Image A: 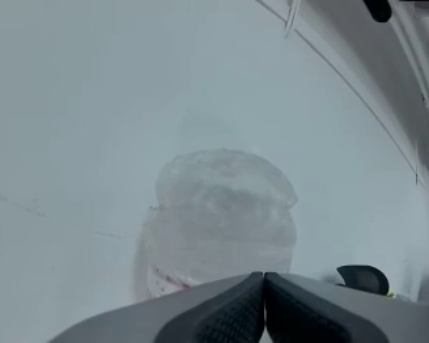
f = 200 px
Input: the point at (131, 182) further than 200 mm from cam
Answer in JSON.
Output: {"value": true}
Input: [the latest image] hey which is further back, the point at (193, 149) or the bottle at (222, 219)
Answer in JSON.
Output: {"value": "point at (193, 149)"}
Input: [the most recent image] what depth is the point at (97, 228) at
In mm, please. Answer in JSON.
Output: {"value_mm": 396}
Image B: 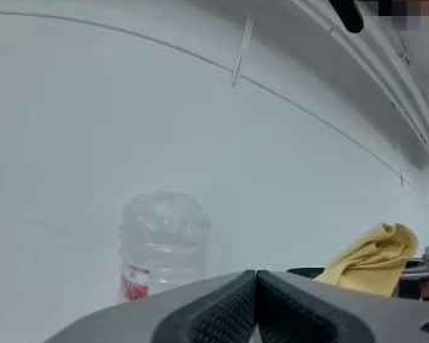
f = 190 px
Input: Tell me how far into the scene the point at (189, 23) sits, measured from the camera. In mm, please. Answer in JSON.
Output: {"value_mm": 923}
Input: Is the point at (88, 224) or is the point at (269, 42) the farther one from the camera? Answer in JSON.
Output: {"value": "point at (269, 42)"}
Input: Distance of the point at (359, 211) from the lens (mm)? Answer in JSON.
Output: {"value_mm": 1133}
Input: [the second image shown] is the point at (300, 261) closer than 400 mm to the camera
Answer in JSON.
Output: {"value": false}
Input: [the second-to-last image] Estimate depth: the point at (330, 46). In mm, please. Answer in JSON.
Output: {"value_mm": 860}
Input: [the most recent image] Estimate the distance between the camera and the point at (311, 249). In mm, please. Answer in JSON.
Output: {"value_mm": 897}
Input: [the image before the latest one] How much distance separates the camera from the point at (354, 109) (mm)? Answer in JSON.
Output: {"value_mm": 923}
